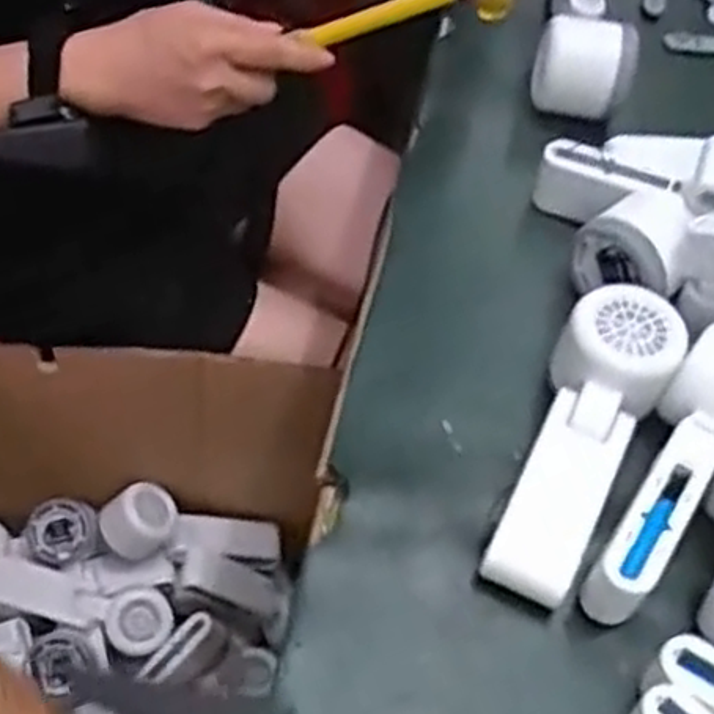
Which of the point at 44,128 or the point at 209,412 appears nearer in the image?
the point at 44,128

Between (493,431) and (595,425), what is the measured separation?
56 millimetres

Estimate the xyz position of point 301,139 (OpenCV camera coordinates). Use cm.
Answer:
(-4.7, -18.3, 87.0)

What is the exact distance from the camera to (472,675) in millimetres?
457

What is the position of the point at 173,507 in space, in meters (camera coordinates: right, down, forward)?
(-0.169, 0.139, 0.939)

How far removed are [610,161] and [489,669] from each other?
0.301 metres

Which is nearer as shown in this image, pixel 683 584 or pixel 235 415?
pixel 683 584

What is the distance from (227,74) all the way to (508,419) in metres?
0.276

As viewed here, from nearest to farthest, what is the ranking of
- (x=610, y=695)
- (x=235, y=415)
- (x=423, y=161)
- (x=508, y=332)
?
(x=610, y=695)
(x=508, y=332)
(x=423, y=161)
(x=235, y=415)

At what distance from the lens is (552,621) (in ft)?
1.560

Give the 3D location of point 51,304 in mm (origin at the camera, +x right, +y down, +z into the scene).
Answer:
(-240, -41, 798)

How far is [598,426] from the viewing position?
1.646ft

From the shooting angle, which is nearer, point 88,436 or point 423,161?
point 423,161

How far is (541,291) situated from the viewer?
1.983ft

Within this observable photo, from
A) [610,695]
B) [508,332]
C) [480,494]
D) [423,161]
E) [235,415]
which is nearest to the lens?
[610,695]

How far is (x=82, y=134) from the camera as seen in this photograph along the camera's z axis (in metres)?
0.624

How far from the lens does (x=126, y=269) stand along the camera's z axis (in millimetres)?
804

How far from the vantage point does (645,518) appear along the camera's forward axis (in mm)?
461

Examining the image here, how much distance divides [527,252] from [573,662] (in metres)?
0.253

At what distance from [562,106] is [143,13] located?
10.55 inches

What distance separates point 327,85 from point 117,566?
0.462 m

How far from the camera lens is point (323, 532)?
19.26 inches

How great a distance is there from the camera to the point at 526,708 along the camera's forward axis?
45.2 centimetres
